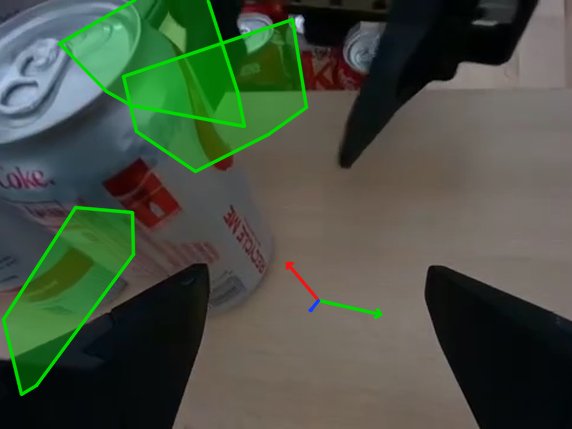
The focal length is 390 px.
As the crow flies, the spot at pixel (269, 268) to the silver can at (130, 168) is 4.2 inches.
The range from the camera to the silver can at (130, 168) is 3.8 inches.
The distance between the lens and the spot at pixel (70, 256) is 6.2 inches.
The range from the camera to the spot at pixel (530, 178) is 7.4 inches.
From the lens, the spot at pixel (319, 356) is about 6.6 inches away.
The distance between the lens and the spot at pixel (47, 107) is 3.5 inches.
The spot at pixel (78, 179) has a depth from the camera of 3.6 inches.
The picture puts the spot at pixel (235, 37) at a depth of 7.3 inches.
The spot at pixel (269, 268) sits 7.5 inches from the camera.
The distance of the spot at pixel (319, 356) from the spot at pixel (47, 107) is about 5.4 inches.
